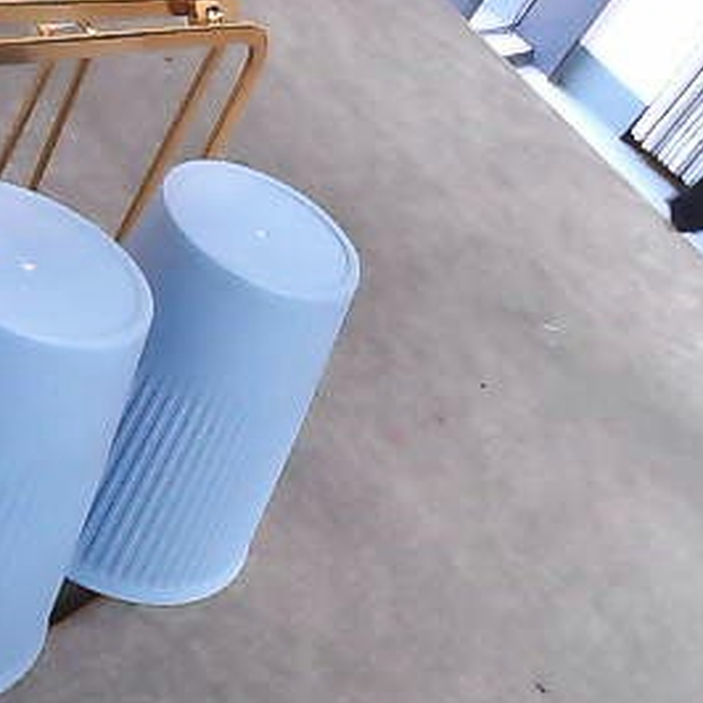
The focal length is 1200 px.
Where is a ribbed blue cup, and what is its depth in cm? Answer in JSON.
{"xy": [247, 265], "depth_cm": 29.8}
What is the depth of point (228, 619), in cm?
42.7
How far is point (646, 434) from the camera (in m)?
0.69
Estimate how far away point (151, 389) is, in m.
0.31
